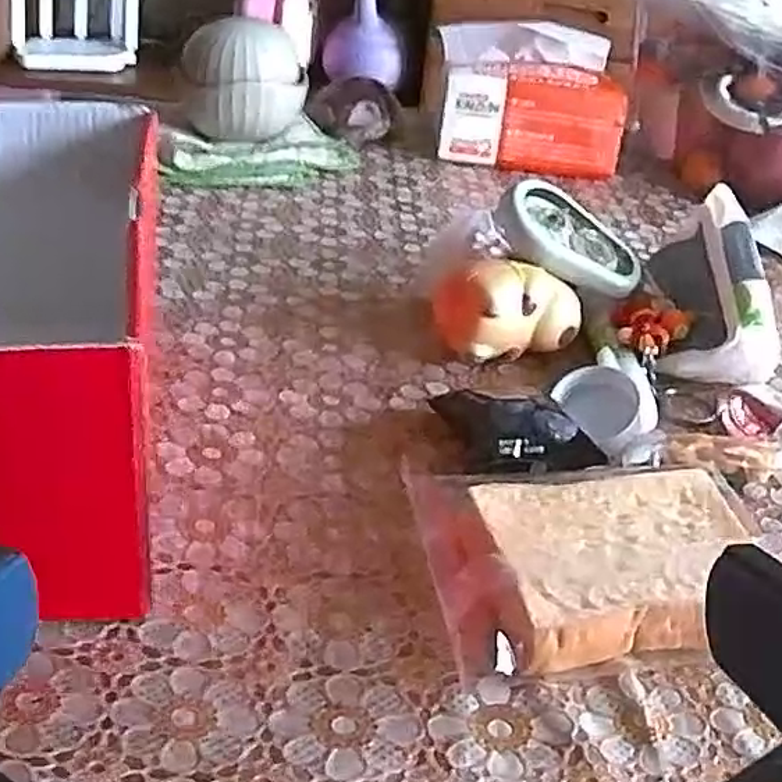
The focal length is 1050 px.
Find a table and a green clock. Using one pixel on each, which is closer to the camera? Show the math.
Table: at (274, 701), depth: about 30.3 cm
Green clock: at (573, 242), depth: about 50.8 cm
Compare the depths: 30.3 < 50.8
Closer: table
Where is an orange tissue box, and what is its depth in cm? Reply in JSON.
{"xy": [532, 117], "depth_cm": 71.7}
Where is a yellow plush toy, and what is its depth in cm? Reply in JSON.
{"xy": [511, 312], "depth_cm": 46.8}
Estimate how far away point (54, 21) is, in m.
1.983
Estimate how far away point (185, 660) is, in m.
0.314
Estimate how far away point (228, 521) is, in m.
0.378
